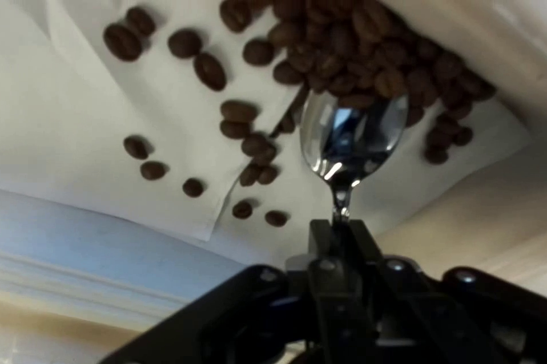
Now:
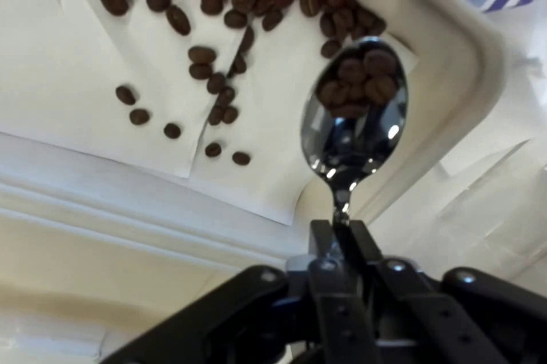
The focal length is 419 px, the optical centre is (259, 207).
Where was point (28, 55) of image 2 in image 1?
[9, 97]
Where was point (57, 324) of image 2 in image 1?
[57, 345]
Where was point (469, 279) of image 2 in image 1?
on the gripper
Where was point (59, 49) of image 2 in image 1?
[49, 92]
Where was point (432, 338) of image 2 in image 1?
on the gripper
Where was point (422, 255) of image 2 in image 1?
hidden
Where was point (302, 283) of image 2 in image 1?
on the gripper
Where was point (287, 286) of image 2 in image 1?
on the gripper
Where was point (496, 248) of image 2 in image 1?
out of view
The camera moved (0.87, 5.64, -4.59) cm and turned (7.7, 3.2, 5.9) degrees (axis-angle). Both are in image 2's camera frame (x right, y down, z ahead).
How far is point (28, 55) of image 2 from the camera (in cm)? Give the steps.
Match in image 1: (9, 97)
Lens distortion: small
Corrected for the turn = (9, 97) rotated by (-7.7, -3.2, -5.9) degrees = (-25, 180)
Shift in y = 180 - 55 = 125 px
Pixels from centre = 180 - 207 = -27 px
Depth = (focal length * move down - pixels from centre * move ahead) / shift = (419 * 5.64 - (-27) * (-4.59)) / 125 = (2363.16 - 123.93) / 125 = 2239.23 / 125 = 17.9 cm
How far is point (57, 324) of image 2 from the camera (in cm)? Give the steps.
Match in image 1: (57, 345)
Lens distortion: small
Corrected for the turn = (57, 345) rotated by (-7.7, -3.2, -5.9) degrees = (34, 440)
Shift in y = 440 - 324 = 116 px
Pixels from centre = 440 - 207 = 233 px
Depth = (focal length * move down - pixels from centre * move ahead) / shift = (419 * 5.64 - 233 * (-4.59)) / 116 = (2363.16 - (-1069.47)) / 116 = 3432.63 / 116 = 29.6 cm
